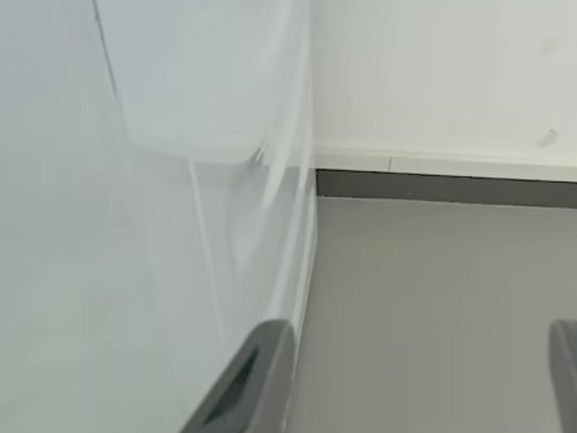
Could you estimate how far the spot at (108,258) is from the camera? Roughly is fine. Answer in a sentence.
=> The spot at (108,258) is at a depth of 24 cm.
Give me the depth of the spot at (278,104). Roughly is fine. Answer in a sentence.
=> The spot at (278,104) is at a depth of 52 cm.
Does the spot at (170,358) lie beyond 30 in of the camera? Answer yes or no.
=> No.
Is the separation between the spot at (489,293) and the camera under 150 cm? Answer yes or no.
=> Yes.
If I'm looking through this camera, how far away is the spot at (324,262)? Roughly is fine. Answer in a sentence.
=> The spot at (324,262) appears at a camera distance of 82 cm.
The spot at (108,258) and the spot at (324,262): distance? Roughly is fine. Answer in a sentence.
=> Going straight from the spot at (108,258) to the spot at (324,262) covers 59 cm.
